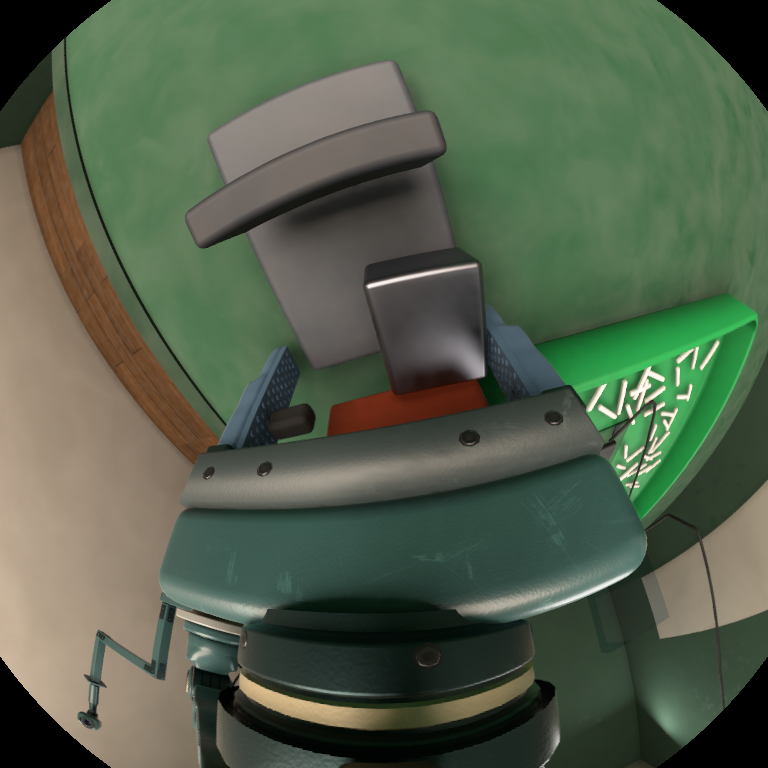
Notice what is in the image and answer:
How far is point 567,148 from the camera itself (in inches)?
3.59

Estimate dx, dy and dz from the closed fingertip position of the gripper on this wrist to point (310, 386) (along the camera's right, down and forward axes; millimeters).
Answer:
(-46, 26, 31)

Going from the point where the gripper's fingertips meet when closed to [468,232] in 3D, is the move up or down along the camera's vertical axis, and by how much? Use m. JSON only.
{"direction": "up", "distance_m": 0.053}

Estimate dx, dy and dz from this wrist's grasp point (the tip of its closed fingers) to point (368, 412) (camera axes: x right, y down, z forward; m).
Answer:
(-0.005, 0.037, -0.019)

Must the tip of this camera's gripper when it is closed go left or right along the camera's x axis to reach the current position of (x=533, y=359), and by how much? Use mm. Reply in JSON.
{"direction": "right", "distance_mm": 56}

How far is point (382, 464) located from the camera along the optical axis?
60 millimetres

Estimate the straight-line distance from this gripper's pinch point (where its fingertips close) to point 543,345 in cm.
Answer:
10.4

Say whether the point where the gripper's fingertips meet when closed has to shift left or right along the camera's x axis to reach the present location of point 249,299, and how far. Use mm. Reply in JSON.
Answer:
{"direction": "left", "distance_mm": 73}

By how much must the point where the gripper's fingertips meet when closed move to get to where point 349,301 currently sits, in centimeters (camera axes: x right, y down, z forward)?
(-1.4, -1.5, -2.1)

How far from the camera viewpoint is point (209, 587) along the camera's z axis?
0.04 m

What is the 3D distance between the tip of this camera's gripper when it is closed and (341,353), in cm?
2.2

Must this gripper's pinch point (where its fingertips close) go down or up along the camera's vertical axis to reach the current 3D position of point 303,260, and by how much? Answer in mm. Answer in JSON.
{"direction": "up", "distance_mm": 32}

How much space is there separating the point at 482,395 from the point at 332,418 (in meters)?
0.07

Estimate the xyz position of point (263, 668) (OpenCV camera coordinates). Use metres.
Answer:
(-0.018, 0.042, 0.024)

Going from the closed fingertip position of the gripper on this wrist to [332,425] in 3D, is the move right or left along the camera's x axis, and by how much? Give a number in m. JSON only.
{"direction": "left", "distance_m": 0.022}

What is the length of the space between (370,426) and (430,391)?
3.2cm

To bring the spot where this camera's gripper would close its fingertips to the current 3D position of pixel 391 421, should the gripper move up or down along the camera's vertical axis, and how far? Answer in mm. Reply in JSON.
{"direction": "down", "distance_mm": 40}

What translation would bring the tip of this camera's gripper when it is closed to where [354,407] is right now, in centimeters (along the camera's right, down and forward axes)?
(-1.2, 3.5, -1.3)

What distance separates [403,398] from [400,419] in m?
0.01

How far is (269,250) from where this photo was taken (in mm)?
112
